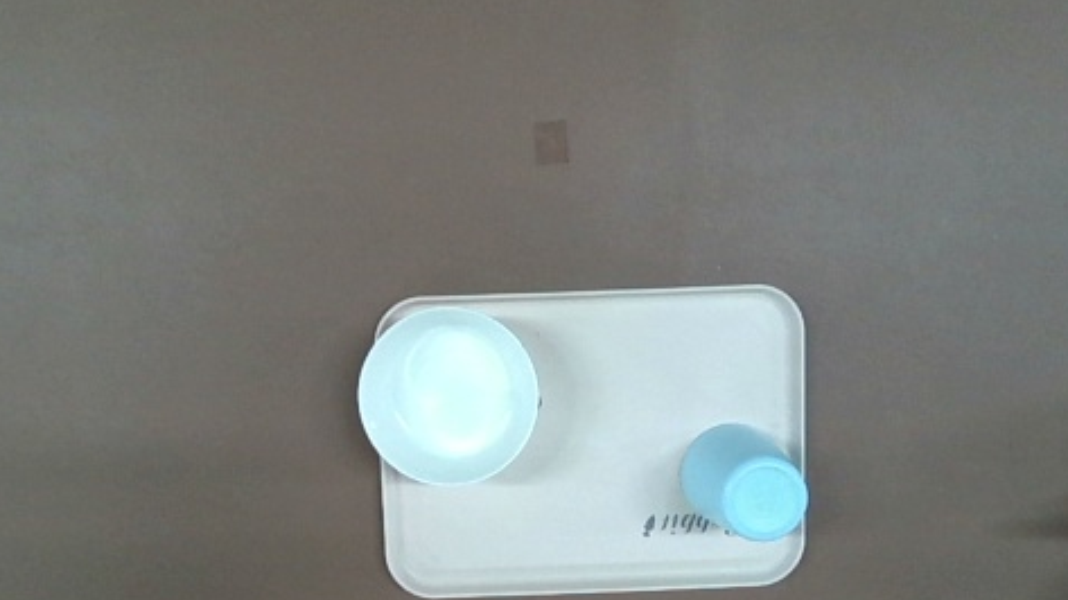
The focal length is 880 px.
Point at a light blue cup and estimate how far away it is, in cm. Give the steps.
Position in the image: (743, 486)
Edges: (718, 525), (773, 442)
Apparent size = √((773 - 718)² + (525 - 442)²) = 100 px
Real size ≈ 6.6 cm
Distance = focal length · real size / apparent size = 880 · 6.6 / 100 = 58.1 cm
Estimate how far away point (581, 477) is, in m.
0.640
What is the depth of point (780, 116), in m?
0.615
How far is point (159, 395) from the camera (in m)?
0.636
